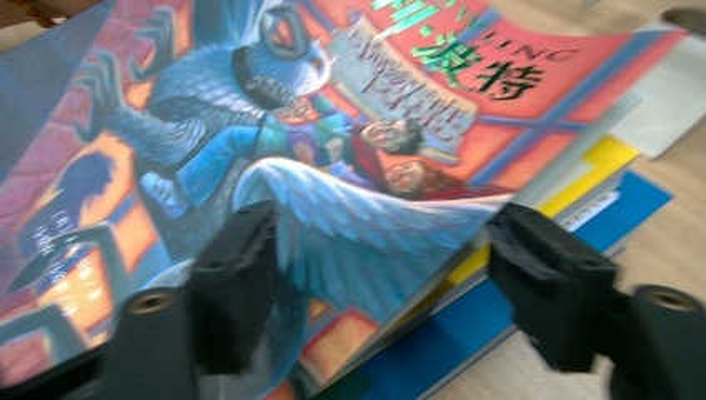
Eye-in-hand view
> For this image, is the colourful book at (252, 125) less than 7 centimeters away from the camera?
no
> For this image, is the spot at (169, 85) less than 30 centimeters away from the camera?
yes
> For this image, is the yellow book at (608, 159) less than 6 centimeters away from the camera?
no
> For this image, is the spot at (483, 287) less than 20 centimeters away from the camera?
yes
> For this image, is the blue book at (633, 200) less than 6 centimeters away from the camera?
no
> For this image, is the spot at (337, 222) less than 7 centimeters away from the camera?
no
